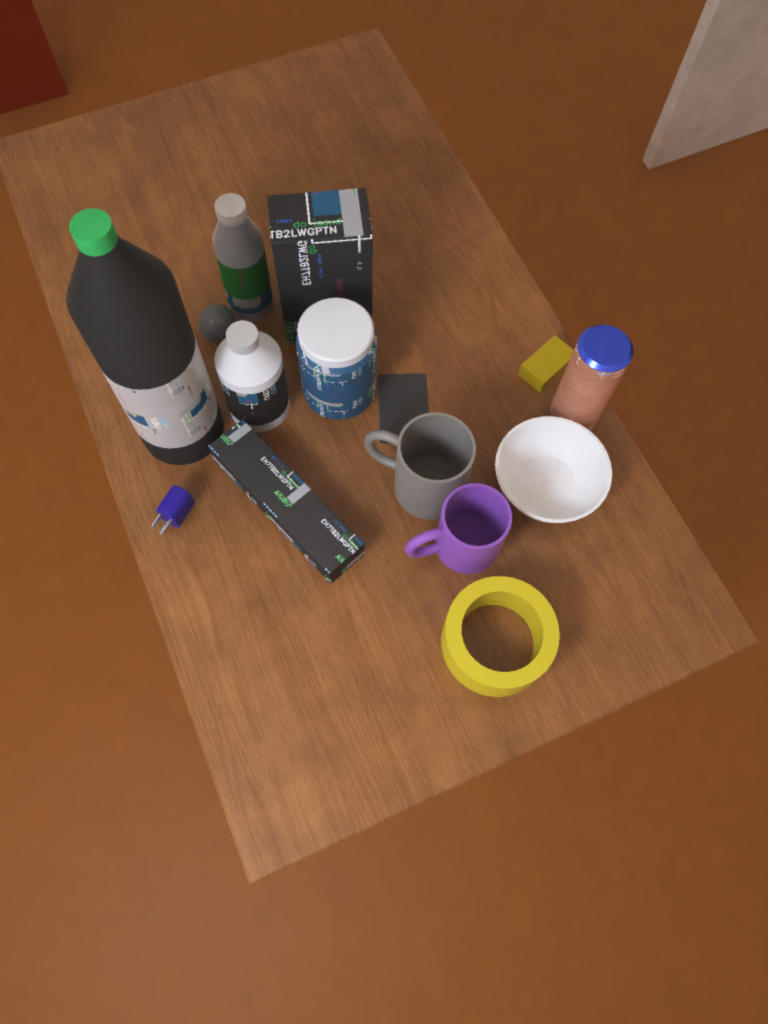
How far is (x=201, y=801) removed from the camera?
1.360 m

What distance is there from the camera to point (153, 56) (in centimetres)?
201.3

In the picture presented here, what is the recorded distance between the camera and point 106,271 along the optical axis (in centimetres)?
59.7

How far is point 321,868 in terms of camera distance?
1325mm

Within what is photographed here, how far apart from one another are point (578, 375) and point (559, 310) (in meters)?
1.041

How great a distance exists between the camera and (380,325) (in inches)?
36.13

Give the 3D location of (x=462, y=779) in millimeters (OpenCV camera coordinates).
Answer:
(72, 245, 735)

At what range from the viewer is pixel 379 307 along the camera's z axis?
927 millimetres

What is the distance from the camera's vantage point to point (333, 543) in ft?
2.557

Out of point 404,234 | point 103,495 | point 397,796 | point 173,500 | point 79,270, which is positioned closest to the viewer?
point 79,270

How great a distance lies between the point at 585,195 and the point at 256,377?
4.557 ft

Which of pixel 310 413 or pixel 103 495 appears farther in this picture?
pixel 103 495

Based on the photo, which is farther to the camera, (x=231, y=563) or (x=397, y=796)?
(x=231, y=563)

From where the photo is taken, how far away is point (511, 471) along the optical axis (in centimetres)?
84.1

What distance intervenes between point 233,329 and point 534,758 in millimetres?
970

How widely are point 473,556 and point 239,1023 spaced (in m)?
0.945

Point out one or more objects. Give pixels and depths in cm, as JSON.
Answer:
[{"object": "bowl", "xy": [553, 469], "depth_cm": 84.9}, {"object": "can", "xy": [592, 374], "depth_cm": 75.8}]

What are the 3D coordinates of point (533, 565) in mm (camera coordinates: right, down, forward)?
(152, 54, 813)
